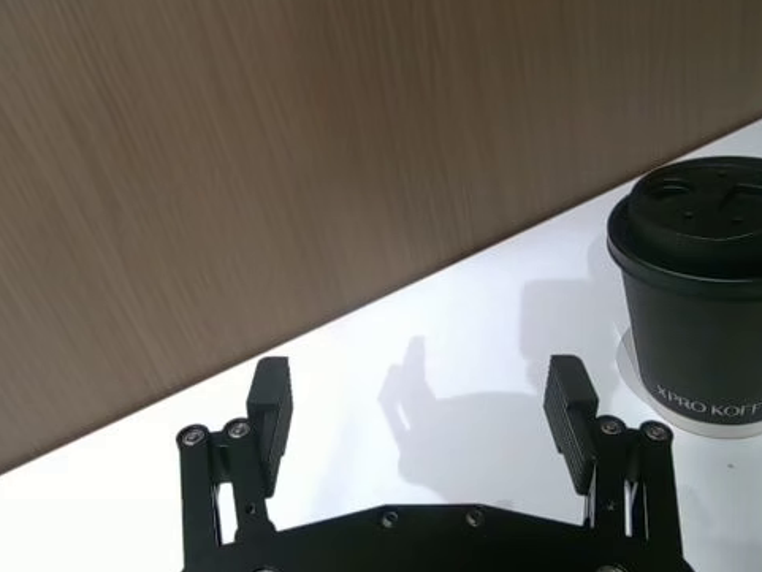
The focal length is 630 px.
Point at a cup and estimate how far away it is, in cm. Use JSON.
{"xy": [731, 246], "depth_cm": 21.4}
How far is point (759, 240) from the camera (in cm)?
21.2
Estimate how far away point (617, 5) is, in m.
0.43
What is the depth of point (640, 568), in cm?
11.3
